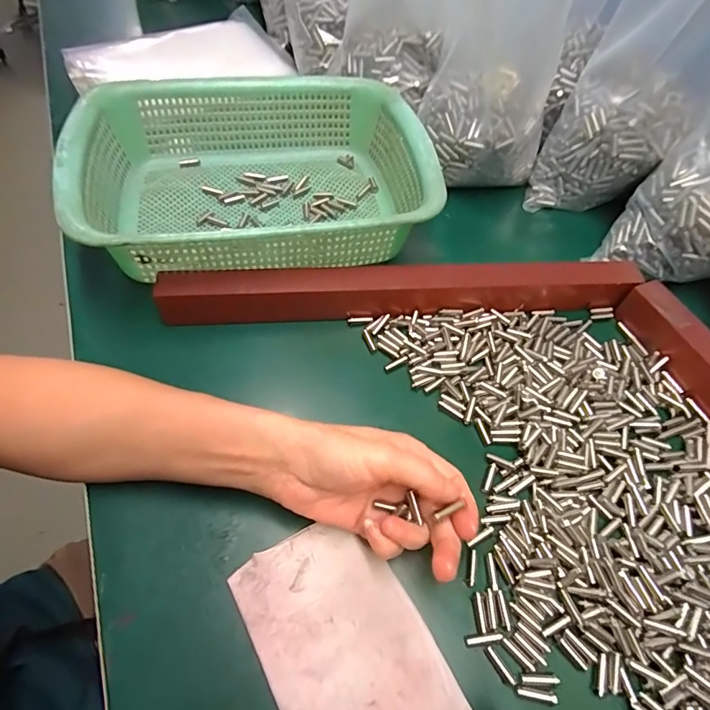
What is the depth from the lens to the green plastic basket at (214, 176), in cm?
41.3
